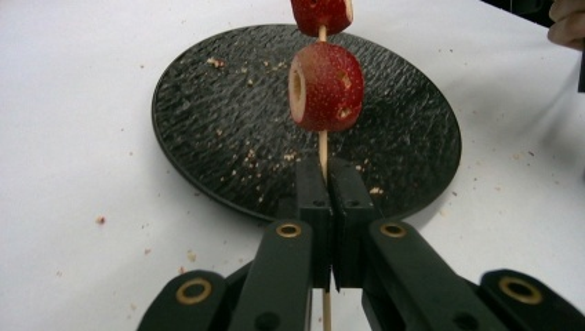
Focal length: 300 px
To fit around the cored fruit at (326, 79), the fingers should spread 22 mm.
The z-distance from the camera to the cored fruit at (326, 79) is 82 mm.
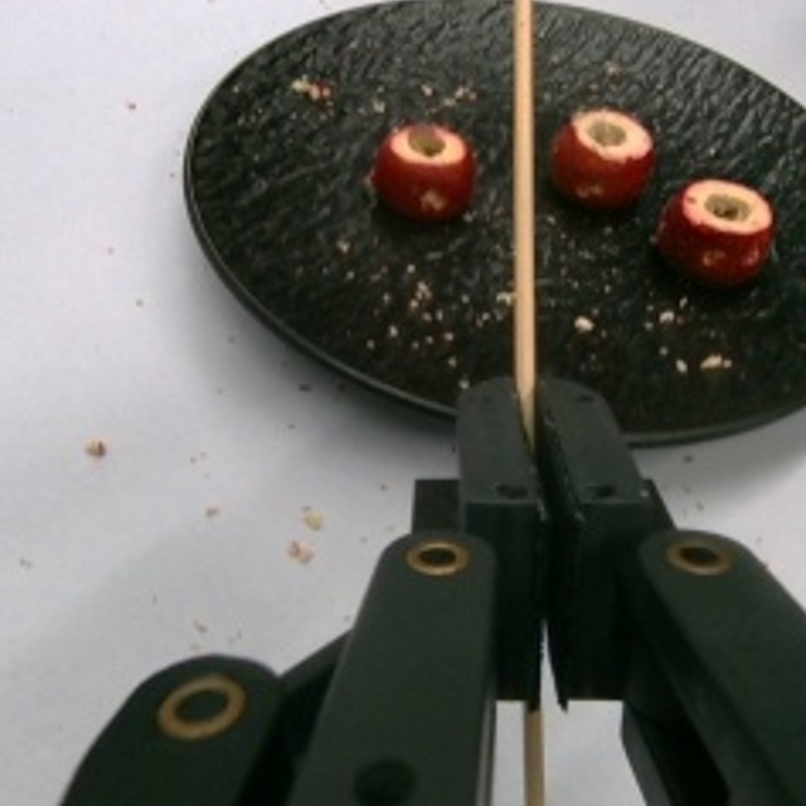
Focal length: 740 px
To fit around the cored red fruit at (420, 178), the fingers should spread 28 mm.
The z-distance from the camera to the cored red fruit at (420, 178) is 207 mm.
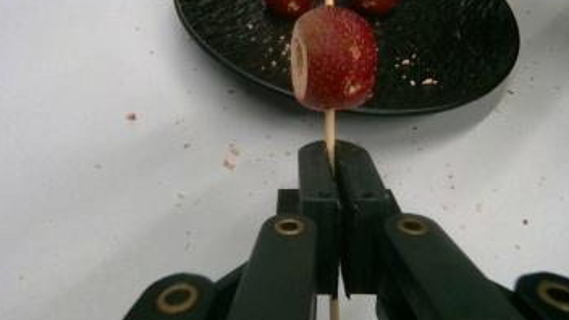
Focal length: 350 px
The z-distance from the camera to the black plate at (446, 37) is 215 mm.
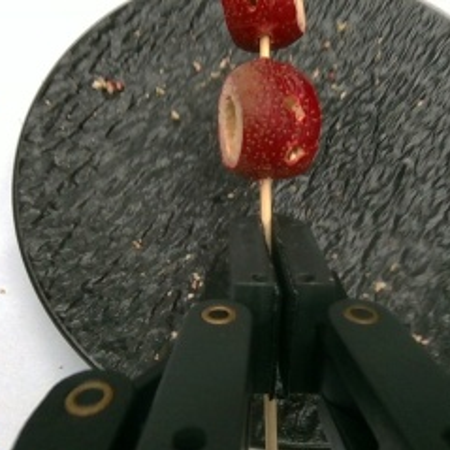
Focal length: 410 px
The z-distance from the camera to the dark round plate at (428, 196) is 163 mm.
